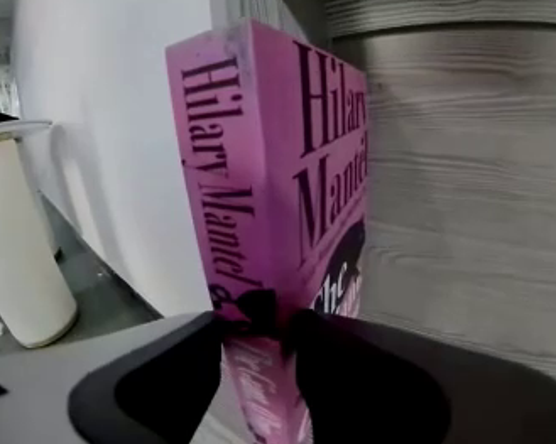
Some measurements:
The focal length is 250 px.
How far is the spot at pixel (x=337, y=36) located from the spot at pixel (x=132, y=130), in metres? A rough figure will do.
0.44 m
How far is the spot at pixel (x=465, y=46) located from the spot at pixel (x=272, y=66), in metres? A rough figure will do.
0.17 m
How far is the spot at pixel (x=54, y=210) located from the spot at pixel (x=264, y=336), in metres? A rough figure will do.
2.69 m
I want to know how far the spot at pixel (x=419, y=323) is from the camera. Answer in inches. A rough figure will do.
10 in
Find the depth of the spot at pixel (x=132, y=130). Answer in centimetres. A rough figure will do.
45 cm
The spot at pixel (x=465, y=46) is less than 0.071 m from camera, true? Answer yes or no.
No
